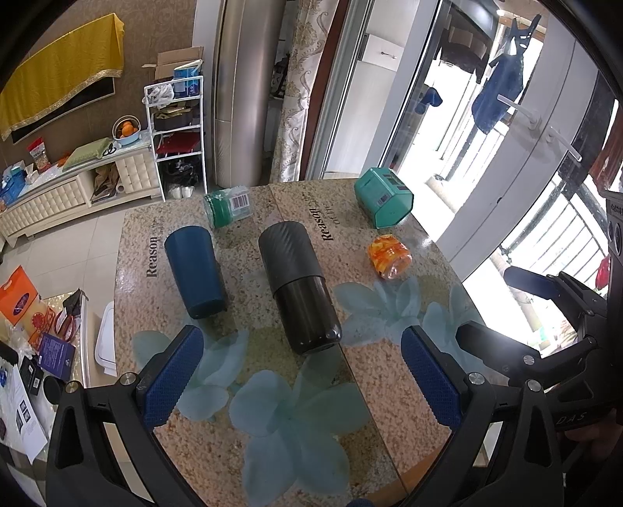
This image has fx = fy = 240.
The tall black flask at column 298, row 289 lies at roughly 11.5 in from the camera.
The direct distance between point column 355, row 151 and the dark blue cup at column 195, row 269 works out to 64.3 in.
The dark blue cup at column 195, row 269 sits 11.3 in from the camera.
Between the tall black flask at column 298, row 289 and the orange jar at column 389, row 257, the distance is 6.7 in.
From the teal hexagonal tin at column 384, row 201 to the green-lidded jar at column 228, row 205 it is 11.1 in.
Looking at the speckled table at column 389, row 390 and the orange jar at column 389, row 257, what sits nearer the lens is the speckled table.
